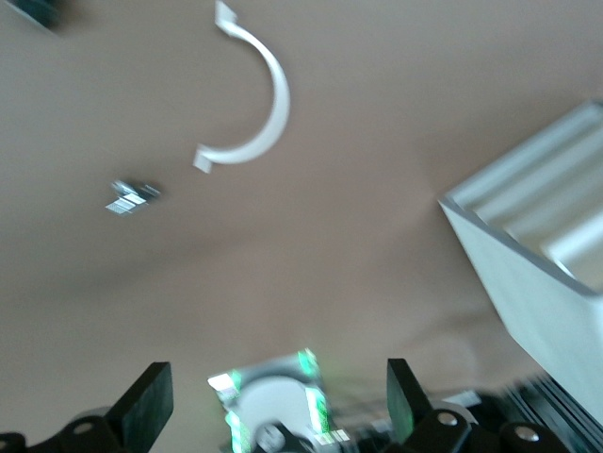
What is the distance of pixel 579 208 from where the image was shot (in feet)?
1.349

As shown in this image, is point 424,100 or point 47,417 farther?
point 47,417

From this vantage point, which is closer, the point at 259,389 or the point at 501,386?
the point at 259,389

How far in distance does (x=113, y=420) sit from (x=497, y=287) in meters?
0.591

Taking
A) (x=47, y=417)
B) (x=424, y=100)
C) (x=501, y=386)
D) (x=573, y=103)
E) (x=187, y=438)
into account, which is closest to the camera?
(x=424, y=100)

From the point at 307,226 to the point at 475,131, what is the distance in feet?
0.934

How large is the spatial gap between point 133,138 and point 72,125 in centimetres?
7.2

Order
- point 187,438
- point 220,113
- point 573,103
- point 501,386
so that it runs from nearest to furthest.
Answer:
1. point 220,113
2. point 573,103
3. point 187,438
4. point 501,386

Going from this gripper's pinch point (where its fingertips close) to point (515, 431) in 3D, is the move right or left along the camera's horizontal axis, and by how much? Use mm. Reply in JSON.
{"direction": "right", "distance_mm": 67}

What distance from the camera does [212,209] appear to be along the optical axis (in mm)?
524

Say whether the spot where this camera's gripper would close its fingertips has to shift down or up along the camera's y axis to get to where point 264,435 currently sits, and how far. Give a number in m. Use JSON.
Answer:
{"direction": "down", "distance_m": 0.282}

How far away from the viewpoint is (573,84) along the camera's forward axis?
52.8cm

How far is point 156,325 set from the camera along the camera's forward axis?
59.0 centimetres

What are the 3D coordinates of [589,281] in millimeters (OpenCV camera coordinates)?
(276, 49, 350)

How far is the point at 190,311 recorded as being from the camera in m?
0.590

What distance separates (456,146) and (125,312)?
22.39 inches

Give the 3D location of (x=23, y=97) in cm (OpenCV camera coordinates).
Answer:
(-33.3, -15.7, 42.9)

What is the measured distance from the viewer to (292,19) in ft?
1.441

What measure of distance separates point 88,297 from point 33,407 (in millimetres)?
254

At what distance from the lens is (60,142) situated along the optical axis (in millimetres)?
455

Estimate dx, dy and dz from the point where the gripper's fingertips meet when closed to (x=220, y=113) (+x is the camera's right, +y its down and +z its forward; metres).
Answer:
(-0.099, -0.213, 0.307)

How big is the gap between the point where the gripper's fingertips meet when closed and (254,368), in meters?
0.536

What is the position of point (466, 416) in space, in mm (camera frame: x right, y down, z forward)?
(48, 55, 108)

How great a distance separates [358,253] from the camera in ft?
1.947

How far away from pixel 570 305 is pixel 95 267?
59.9cm

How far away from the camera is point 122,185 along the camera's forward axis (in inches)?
18.86

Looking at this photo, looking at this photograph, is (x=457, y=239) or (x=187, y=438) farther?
(x=187, y=438)
